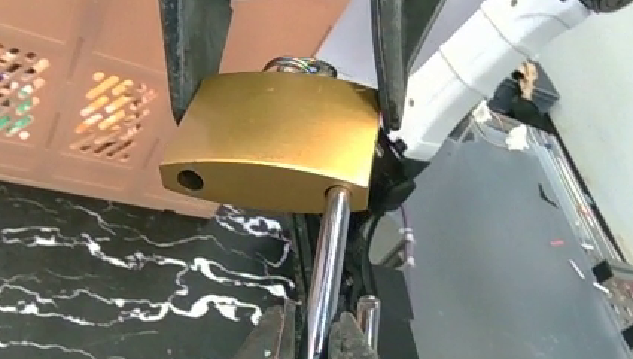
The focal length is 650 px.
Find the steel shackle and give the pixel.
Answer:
(325, 265)

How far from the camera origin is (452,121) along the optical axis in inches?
23.24

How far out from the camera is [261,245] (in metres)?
0.648

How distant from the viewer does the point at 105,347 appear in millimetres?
494

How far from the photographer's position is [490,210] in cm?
91.1

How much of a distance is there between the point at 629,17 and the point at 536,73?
0.433m

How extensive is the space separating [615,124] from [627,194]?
31.7cm

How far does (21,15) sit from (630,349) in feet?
2.730

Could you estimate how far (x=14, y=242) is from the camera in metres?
0.516

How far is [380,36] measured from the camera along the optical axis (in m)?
0.190

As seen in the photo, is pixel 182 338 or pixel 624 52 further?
pixel 624 52

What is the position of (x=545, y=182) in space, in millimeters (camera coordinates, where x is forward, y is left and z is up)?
(1049, -373, -6)

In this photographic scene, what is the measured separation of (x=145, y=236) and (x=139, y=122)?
0.369ft

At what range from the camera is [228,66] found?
503 mm

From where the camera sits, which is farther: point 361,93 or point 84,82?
point 84,82

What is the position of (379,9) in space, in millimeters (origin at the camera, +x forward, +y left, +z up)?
(190, -18, 48)

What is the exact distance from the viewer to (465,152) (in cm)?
98.1

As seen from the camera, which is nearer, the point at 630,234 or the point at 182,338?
the point at 182,338
